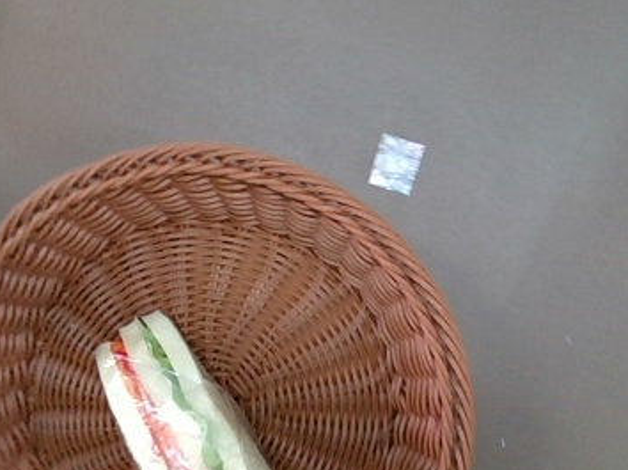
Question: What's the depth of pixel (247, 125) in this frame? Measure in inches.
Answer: Approx. 16 inches.

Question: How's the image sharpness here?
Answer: It's a bit soft and low-res, but the main objects are still easy to make out.

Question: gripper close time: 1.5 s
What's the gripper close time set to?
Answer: The gripper close time is 1.5 s.

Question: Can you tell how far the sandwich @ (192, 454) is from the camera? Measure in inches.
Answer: Approx. 12 inches.

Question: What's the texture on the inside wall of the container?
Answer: It's a woven wicker texture with strands looping in and out around ribs.

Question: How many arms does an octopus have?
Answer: Eight arms

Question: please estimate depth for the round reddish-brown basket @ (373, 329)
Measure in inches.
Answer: Approx. 16 inches.

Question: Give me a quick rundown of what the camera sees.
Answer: A round reddish-brown wicker basket sits on a plain grey surface, cut off by the left and bottom edges of the frame. Inside it is a sandwich in clear wrap with red and green filling. A small shiny silvery square lies on the surface outside the basket.

